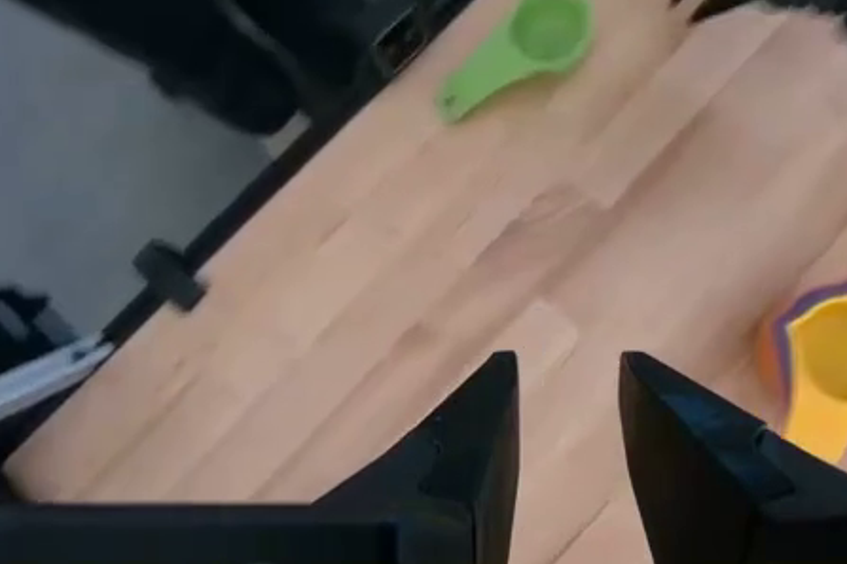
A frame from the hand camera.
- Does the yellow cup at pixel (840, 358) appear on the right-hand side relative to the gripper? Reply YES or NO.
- YES
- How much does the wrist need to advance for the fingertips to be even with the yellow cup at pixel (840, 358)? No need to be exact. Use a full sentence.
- The forward distance from the fingertips along the tool axis to the yellow cup at pixel (840, 358) is 10 in.
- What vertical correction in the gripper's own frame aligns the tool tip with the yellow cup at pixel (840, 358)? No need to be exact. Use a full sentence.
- The up/down offset of the yellow cup at pixel (840, 358) from the tool axis, in the gripper frame, is 5 in down.
